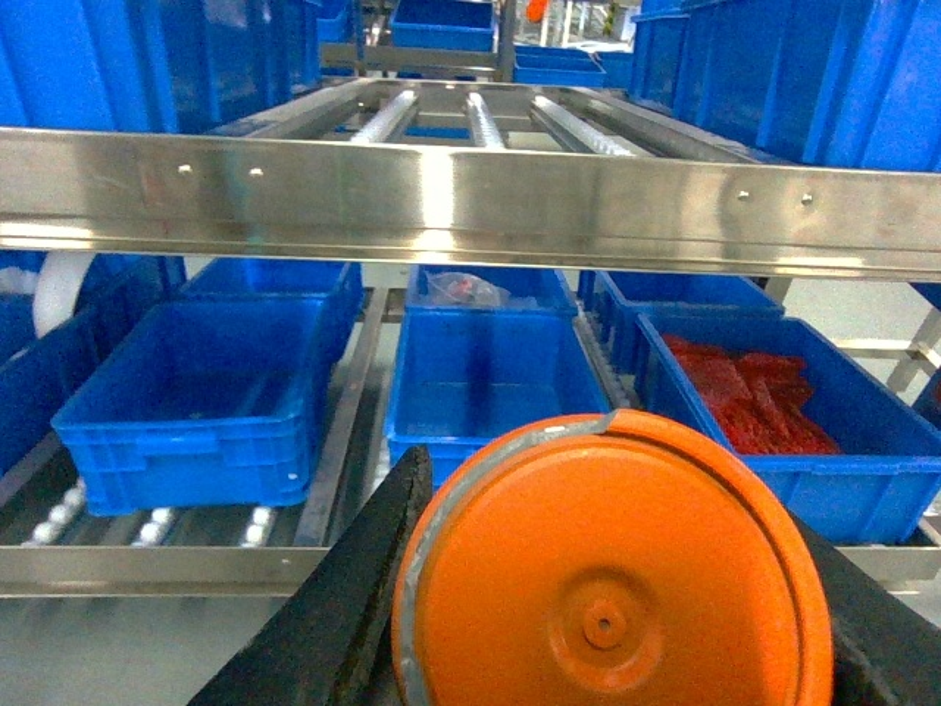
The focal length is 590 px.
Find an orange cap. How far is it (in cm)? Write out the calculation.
Pixel: (603, 559)
Opposite edges: (405, 558), (810, 558)
Span in pixels = 810 - 405 = 405 px
Physical span ≈ 4.4 cm
Distance = focal length · physical span / span in pixels = 590 · 4.4 / 405 = 6.4 cm
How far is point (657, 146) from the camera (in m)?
0.782
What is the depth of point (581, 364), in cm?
100.9
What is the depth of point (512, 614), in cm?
6.3
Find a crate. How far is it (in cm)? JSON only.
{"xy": [475, 375], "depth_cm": 121.9}
